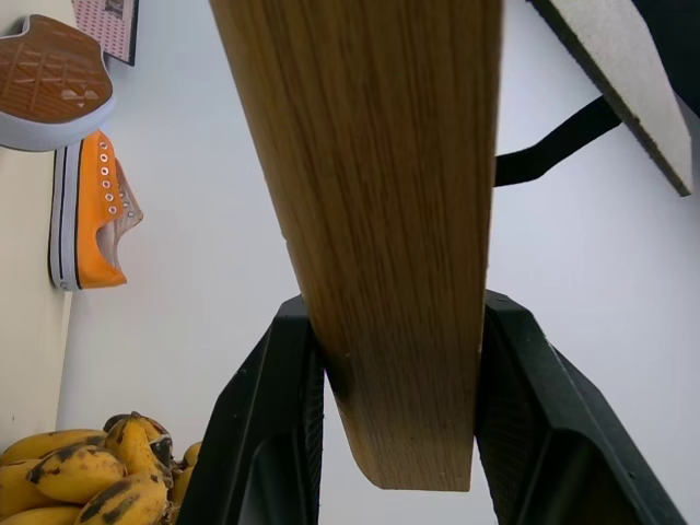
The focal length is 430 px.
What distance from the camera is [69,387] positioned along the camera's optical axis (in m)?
0.52

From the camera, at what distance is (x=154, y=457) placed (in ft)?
1.20

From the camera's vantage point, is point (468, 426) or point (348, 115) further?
point (468, 426)

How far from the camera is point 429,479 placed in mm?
101

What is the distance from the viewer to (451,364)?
7.1cm

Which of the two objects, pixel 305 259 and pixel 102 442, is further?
pixel 102 442

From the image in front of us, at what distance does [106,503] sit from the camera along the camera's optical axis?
0.28 meters

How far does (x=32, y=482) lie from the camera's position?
11.22 inches

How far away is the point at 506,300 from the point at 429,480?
0.164 feet

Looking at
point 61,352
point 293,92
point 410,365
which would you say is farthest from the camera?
point 61,352

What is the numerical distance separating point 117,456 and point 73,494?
0.05 metres

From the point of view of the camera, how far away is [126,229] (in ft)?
1.74

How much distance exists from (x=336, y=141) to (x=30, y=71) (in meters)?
0.39

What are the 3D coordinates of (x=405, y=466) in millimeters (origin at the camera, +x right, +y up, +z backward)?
(14, -47, -98)

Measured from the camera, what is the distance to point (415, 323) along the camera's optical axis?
0.07 m

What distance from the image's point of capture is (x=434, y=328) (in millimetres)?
67

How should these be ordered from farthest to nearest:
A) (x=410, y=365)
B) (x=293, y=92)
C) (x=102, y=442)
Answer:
(x=102, y=442)
(x=410, y=365)
(x=293, y=92)

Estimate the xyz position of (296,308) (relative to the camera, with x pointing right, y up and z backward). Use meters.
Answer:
(-0.009, -0.009, -0.081)

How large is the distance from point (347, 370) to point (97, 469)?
0.32m

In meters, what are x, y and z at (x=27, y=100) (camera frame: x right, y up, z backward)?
(-0.222, 0.114, -0.299)

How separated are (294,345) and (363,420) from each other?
0.03m

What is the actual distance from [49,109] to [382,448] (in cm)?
33.9

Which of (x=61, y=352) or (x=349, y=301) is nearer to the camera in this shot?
(x=349, y=301)
